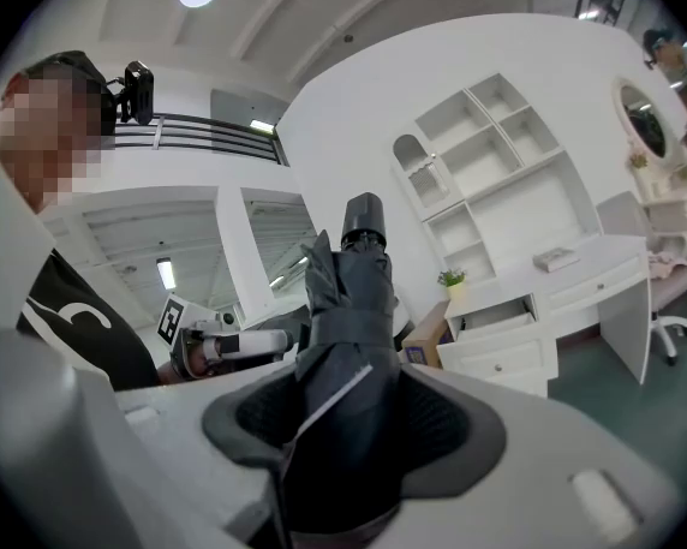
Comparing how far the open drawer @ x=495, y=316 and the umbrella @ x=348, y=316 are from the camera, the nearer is the umbrella.
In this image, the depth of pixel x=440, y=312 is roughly 108.8 cm.
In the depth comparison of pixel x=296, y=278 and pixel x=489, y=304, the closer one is pixel x=489, y=304.
